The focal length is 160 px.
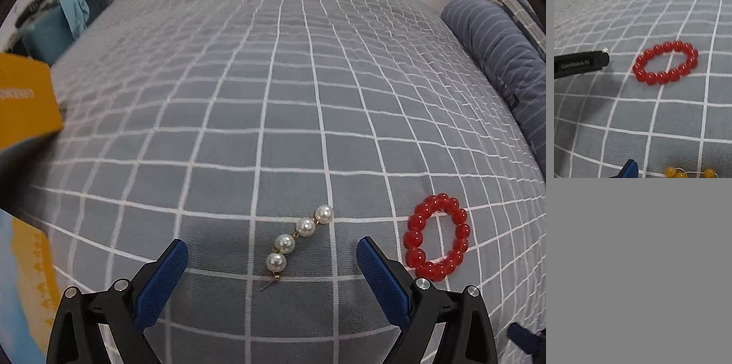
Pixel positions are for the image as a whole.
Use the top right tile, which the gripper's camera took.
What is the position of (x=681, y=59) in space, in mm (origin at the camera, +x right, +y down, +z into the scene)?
(47, -37, 200)

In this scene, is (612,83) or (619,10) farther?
(619,10)

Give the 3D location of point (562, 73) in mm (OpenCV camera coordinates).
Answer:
(-77, -18, 142)

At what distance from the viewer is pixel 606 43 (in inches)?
10.87

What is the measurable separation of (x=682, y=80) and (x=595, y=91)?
0.374 feet

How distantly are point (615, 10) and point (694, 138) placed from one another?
1.109ft

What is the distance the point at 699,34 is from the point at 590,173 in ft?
0.742

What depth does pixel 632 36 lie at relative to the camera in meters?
0.263

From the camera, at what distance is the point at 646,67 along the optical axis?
0.210 metres

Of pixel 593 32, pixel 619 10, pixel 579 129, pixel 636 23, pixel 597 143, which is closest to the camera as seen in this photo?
pixel 597 143

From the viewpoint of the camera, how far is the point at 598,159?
16.2 cm

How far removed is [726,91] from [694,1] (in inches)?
8.83

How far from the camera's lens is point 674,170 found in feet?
0.415

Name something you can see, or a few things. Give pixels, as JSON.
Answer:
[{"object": "red bead bracelet", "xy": [666, 62]}]

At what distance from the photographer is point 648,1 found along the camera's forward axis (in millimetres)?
338

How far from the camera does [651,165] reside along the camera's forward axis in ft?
0.458

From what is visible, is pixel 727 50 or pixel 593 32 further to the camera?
pixel 593 32

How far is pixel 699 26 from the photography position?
9.08 inches
